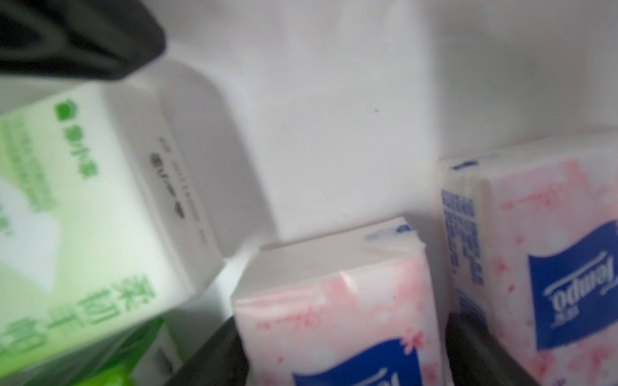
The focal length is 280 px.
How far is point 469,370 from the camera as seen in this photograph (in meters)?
0.086

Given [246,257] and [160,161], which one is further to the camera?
[246,257]

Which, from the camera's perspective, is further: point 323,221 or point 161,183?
point 323,221

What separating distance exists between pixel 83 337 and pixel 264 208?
2.04 inches

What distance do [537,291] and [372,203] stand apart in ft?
0.179

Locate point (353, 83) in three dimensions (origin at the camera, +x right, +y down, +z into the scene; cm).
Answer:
(1.5, -3.4, 8.8)

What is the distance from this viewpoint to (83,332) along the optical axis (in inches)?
2.79

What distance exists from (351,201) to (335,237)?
1.3 centimetres

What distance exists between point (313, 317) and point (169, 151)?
0.060m

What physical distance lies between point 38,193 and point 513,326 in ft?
0.415

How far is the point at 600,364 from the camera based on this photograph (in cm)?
8.4

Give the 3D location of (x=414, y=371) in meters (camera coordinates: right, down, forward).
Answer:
(0.031, 0.047, 0.080)

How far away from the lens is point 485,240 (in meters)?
0.078

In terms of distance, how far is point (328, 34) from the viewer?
85mm

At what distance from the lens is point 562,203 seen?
0.246ft

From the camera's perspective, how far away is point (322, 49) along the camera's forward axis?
3.37 inches

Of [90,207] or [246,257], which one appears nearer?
[90,207]

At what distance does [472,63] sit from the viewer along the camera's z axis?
0.288 ft

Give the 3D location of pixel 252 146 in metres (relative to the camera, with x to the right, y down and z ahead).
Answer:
(-0.018, -0.014, 0.092)

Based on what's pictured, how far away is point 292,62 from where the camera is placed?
8.6cm

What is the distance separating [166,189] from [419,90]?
8.2 centimetres
